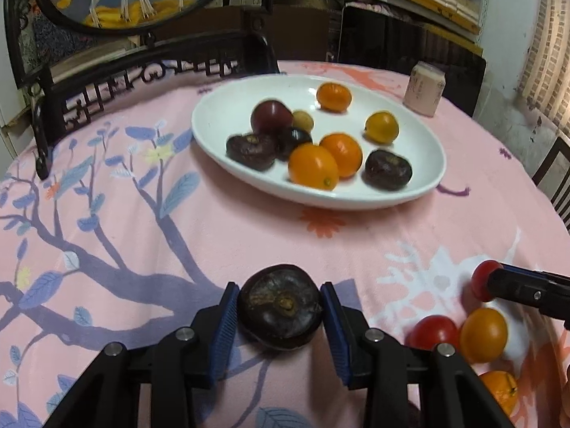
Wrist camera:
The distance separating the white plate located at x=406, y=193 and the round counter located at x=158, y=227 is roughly 171 mm.
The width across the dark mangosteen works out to 40 mm.
